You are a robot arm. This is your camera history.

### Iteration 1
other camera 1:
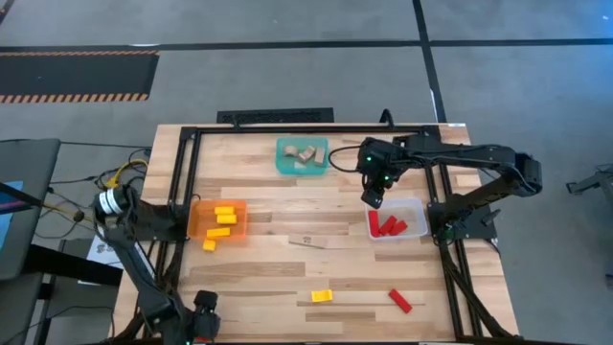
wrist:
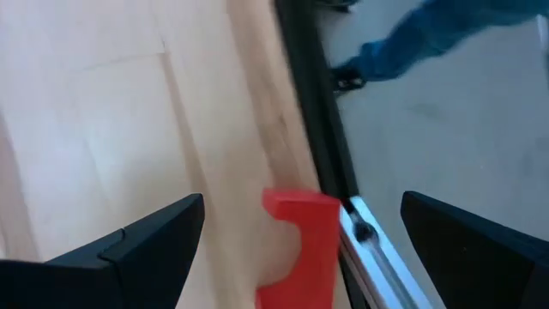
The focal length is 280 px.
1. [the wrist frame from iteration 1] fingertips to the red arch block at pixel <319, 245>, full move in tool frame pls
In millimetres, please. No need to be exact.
12 to the right; 36 down; 23 forward

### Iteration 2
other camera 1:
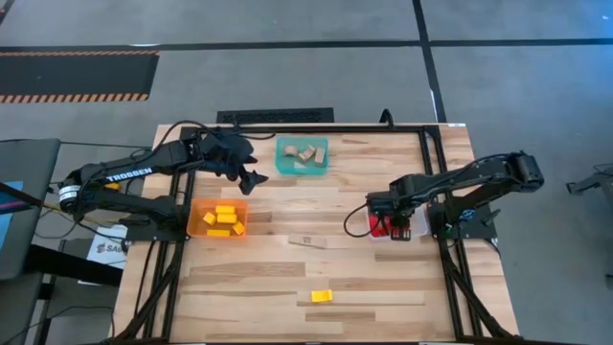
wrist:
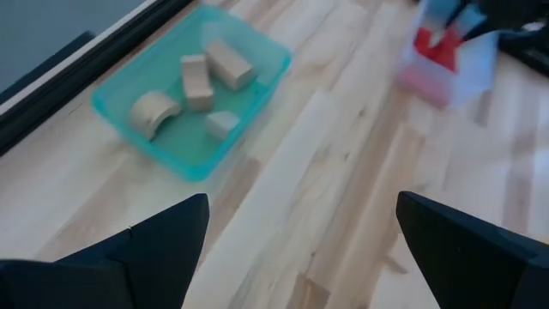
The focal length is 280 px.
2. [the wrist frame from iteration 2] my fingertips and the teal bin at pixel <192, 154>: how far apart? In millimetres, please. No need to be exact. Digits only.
239
